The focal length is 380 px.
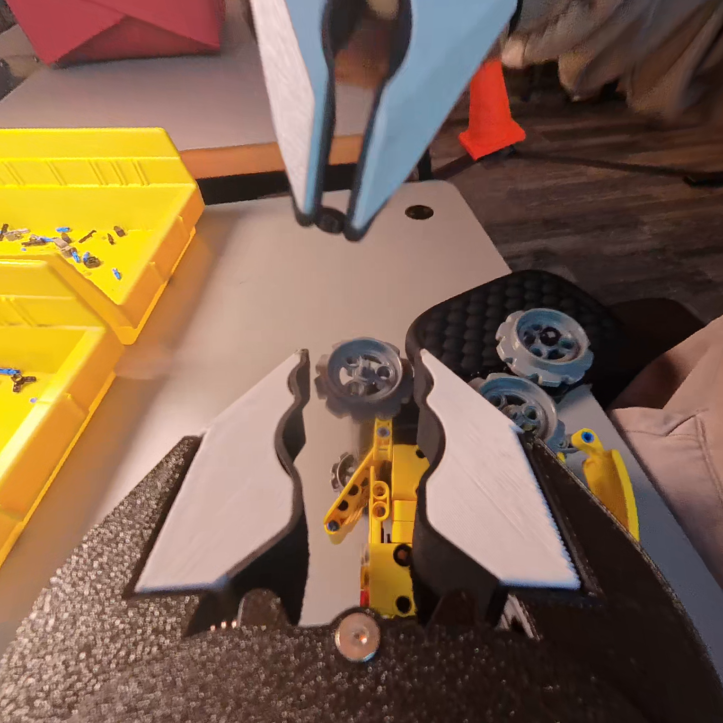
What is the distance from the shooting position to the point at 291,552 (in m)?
0.07

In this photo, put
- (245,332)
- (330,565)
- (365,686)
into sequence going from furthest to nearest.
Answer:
1. (245,332)
2. (330,565)
3. (365,686)

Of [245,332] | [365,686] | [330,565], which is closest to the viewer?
[365,686]

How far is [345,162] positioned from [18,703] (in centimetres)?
54.7

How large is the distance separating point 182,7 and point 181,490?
88.1 centimetres

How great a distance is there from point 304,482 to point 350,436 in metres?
0.05

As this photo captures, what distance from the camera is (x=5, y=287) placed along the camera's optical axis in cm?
27.5

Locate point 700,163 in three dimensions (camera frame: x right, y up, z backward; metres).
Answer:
(1.809, 1.048, -2.099)

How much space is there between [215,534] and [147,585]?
0.041 feet

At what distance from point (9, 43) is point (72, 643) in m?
1.25

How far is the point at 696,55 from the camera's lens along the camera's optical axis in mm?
238

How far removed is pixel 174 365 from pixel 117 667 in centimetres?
31.6

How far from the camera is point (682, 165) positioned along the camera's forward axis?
6.857ft

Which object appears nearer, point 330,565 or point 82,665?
point 82,665

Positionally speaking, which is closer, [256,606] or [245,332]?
[256,606]

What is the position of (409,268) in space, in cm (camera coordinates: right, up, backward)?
(5.1, 9.6, -41.5)

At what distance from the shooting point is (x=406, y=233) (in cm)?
46.0

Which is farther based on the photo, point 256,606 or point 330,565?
point 330,565

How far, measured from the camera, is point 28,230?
0.48 m

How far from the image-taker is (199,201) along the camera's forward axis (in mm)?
445

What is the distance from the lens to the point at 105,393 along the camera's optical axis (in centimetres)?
31.7

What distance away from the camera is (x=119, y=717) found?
0.136 feet

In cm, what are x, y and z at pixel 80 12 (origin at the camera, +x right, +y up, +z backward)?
(-43.9, 54.1, -65.9)
